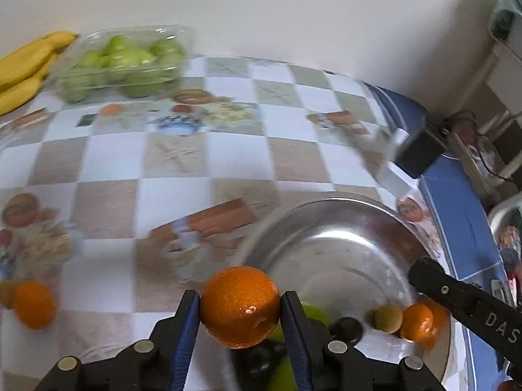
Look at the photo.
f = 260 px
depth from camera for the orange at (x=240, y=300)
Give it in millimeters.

105 mm

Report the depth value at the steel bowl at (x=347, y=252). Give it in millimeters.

231 mm

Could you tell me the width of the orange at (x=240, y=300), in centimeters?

3.6 cm

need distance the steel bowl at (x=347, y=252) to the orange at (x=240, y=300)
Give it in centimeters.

16.2 cm

